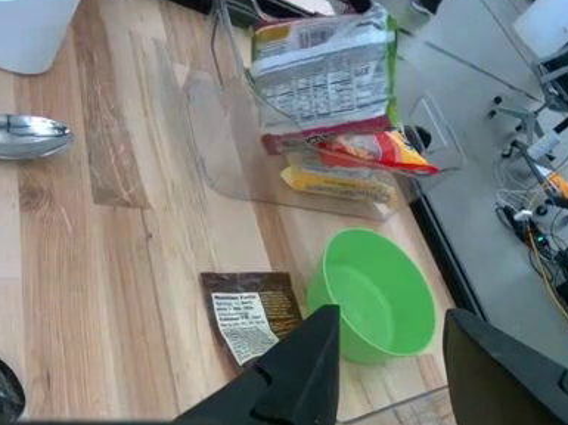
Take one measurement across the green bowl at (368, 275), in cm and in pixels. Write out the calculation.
Physical span ~ 11.5 cm
Edge pixels: (331, 242), (410, 354)
Span in pixels = sqrt((410 - 331)**2 + (354 - 242)**2) = 137 px
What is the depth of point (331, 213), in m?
0.491
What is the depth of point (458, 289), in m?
0.539
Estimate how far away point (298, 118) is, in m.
0.382
